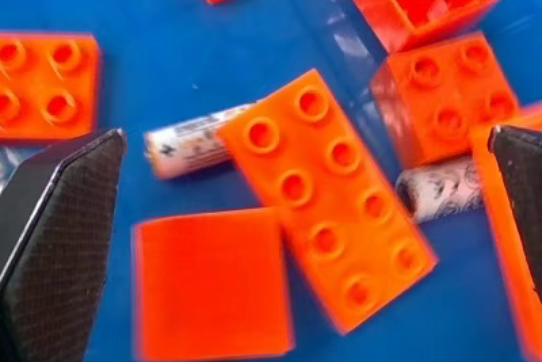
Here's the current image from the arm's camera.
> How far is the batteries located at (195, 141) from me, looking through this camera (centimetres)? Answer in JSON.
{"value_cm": 13.8}
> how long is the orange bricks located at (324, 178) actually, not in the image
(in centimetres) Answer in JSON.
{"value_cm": 5.7}
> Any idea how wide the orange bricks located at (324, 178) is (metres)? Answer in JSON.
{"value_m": 0.029}
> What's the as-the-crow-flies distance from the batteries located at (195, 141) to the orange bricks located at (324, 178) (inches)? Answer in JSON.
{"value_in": 1.3}
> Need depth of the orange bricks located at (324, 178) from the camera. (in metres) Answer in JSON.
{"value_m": 0.133}
